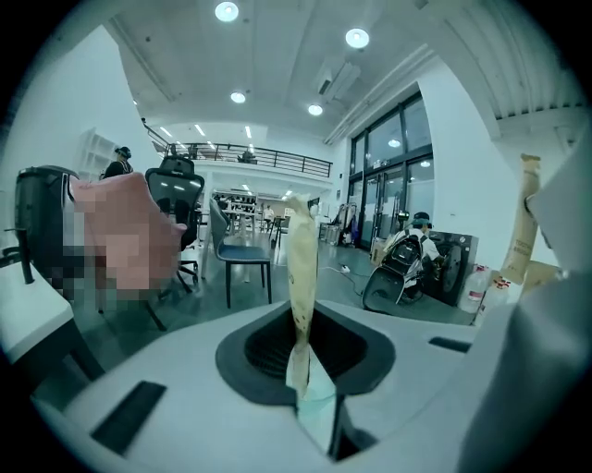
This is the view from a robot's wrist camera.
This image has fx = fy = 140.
### Compare the spot at pixel (347,216) with the spot at pixel (375,247): which one is closer to the camera?
Going with the spot at pixel (375,247).

### In this picture, how far from the camera is the spot at pixel (368,118)? Answer in cm.
That's 344 centimetres.

### depth of the spot at pixel (336,250)
Answer in cm.
370 centimetres from the camera.

### Need depth of the spot at pixel (369,222) from the camera. Answer in cm.
Approximately 399 centimetres.

### The spot at pixel (360,137) — depth? Answer in cm.
The depth is 441 centimetres.

